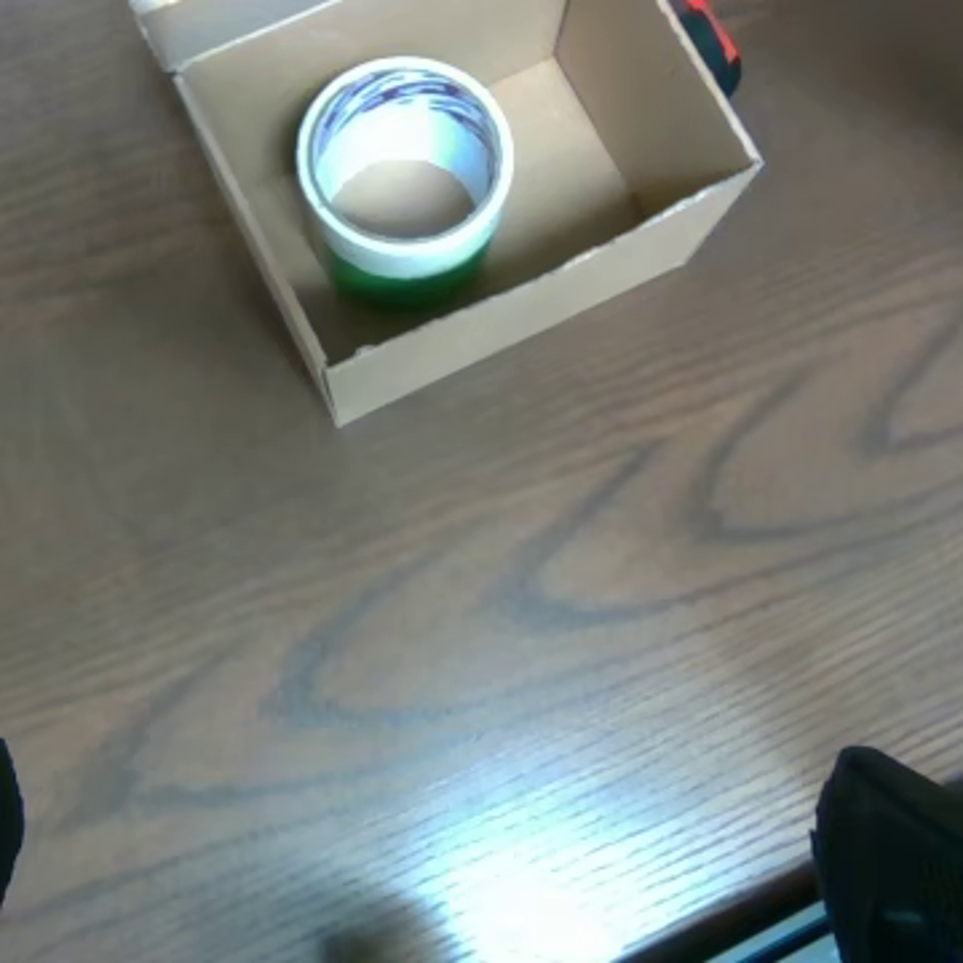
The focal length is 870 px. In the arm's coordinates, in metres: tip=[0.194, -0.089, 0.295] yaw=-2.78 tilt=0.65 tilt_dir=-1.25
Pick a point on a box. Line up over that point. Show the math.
Box: at (635, 156)
Going straight down, the gripper lands at: (390, 684)
Error right in the image: about 0.114 m
Error up in the image: about 0.249 m
Image right, in the arm's axes = (cos(yaw), sin(yaw)) = (cos(-2.78), sin(-2.78)) = (-0.935, -0.354)
Image up, in the arm's axes = (-sin(yaw), cos(yaw)) = (0.354, -0.935)
Move = error right * image right + error up * image up = 0.114 * (-0.935, -0.354) + 0.249 * (0.354, -0.935) = (-0.018, -0.273) m
New position = tip + move = (0.194, -0.089) + (-0.018, -0.273) = (0.176, -0.362) m
Distance to move = sqrt((-0.018)^2 + (-0.273)^2) = 0.274 m
Lined up before moving (within 0.02 m)? 0.274 >= 0.02, so no
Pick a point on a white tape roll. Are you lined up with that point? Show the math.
White tape roll: at (402, 108)
Going straight down, the gripper lands at: (390, 684)
Error right in the image: about 0.002 m
Error up in the image: about 0.253 m
Image right, in the arm's axes = (cos(yaw), sin(yaw)) = (cos(-2.78), sin(-2.78)) = (-0.935, -0.354)
Image up, in the arm's axes = (-sin(yaw), cos(yaw)) = (0.354, -0.935)
Move = error right * image right + error up * image up = 0.002 * (-0.935, -0.354) + 0.253 * (0.354, -0.935) = (0.088, -0.237) m
New position = tip + move = (0.194, -0.089) + (0.088, -0.237) = (0.282, -0.326) m
Distance to move = sqrt(0.088^2 + (-0.237)^2) = 0.253 m
Lined up (within 0.02 m)? 0.253 >= 0.02, so no
